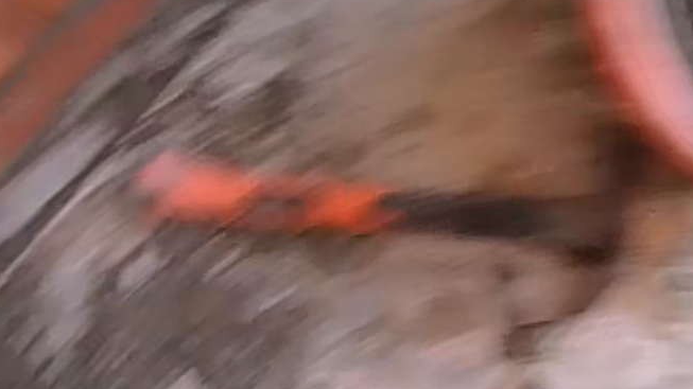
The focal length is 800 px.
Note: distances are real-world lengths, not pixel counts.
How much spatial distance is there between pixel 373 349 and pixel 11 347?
25.0cm

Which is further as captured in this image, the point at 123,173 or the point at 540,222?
the point at 123,173

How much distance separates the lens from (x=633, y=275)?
19.09 inches

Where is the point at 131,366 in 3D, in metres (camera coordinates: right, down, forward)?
(-0.144, 0.115, 0.539)

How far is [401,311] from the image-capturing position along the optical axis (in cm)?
51.4

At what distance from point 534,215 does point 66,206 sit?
1.044 feet

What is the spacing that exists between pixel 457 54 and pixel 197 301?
23.6cm

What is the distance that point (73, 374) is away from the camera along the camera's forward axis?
547 mm

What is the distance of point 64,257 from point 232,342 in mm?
135

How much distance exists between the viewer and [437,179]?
51.2 centimetres

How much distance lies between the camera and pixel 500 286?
0.504m

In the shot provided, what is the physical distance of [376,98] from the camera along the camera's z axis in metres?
0.527

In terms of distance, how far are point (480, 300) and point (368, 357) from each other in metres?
0.081

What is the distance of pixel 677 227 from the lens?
47.8 centimetres

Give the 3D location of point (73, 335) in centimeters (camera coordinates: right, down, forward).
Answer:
(-18.6, 9.7, 55.2)

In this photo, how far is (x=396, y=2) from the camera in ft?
1.740

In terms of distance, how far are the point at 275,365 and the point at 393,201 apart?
0.132 meters

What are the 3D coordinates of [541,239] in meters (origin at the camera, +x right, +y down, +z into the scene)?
(0.123, 0.028, 0.500)

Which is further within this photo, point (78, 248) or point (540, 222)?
point (78, 248)

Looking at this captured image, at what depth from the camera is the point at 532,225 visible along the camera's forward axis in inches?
19.74
